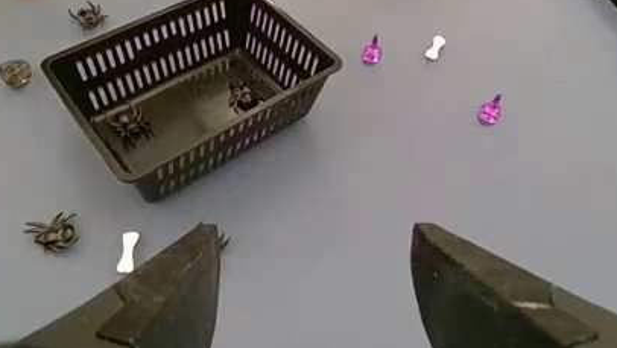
Q1. i need the depth for the surface at [295, 341]
A1. 10.4 inches

Q2. How far are the surface at [295, 341] and the surface at [183, 336] from each other?
A2. 7.9 inches

Q3. is the surface at [275, 14] behind the surface at [183, 336] depth-wise
True or false?
A3. True

Q4. Guess how far the surface at [281, 169] is from the lens.
A4. 12.9 inches

Q5. Quick one: depth of the surface at [455, 25]?
A5. 17.0 inches

